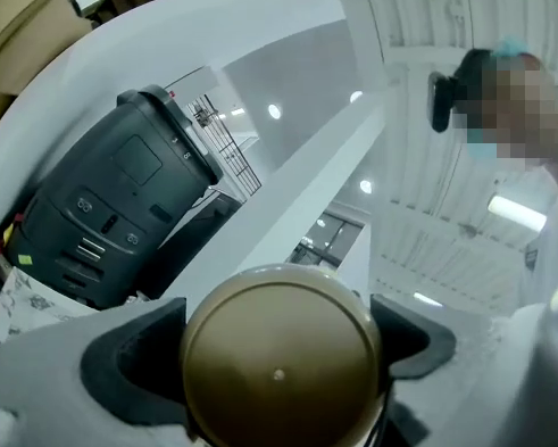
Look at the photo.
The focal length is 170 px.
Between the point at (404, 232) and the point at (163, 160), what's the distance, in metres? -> 3.08 metres
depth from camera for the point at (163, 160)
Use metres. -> 0.56 metres
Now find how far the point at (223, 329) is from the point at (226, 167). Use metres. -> 6.24 metres
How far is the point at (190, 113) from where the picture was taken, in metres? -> 4.45 metres
